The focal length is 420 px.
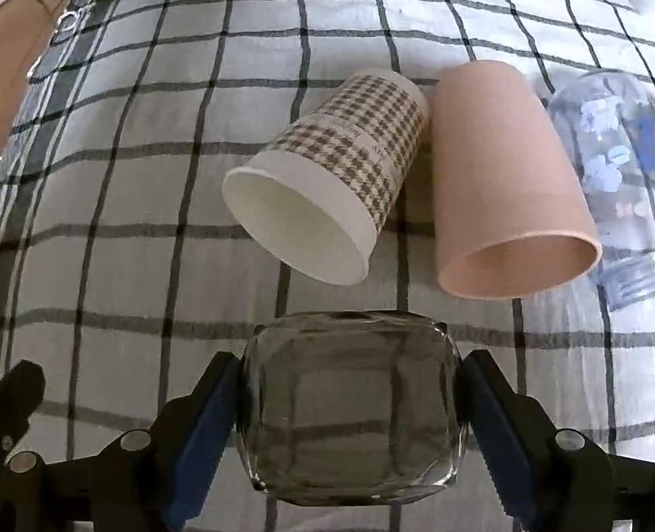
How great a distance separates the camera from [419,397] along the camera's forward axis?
0.322ft

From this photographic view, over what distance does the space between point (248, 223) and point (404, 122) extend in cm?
8.8

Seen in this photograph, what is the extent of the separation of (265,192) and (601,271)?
162mm

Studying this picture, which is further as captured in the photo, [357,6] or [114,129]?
[357,6]

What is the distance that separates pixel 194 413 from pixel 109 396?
0.147 m

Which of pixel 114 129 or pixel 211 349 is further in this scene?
pixel 114 129

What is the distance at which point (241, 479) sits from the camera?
0.178 m

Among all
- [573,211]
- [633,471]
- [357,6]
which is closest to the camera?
[633,471]

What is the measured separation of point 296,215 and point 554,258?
123 millimetres

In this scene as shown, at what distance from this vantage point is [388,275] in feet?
0.676

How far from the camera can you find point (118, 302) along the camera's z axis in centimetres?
20.9

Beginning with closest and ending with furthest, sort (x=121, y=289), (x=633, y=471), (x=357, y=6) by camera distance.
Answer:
(x=633, y=471) → (x=121, y=289) → (x=357, y=6)

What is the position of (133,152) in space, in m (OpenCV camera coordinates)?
(-0.124, -0.071, 0.237)

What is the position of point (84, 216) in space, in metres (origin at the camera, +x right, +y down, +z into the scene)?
(-0.152, -0.029, 0.226)

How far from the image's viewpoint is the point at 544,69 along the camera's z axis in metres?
0.247

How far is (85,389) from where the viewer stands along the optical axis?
0.194 metres

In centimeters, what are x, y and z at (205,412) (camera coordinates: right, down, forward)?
(-2.6, 3.2, 8.3)

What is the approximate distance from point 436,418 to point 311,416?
0.102 feet

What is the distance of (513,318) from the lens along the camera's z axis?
7.66 inches

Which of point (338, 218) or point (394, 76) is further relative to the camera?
point (394, 76)

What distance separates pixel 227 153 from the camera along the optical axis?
23.3 centimetres

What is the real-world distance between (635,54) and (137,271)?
0.420 m

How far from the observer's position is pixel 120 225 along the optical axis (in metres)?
0.223
